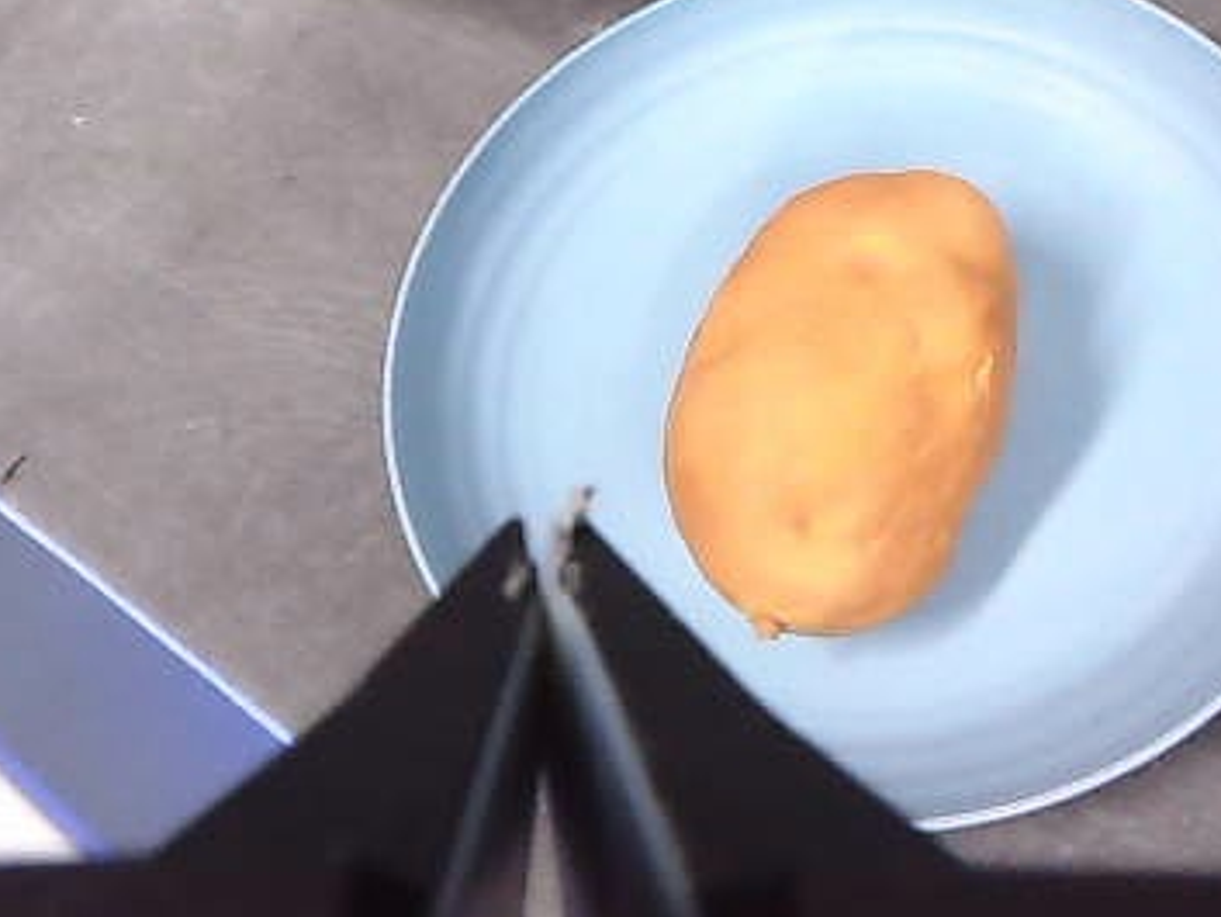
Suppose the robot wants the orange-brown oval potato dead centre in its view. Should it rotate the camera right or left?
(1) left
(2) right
2
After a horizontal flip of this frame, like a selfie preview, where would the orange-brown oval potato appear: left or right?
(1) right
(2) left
2
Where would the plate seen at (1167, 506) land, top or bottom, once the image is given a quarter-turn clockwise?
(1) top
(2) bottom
2
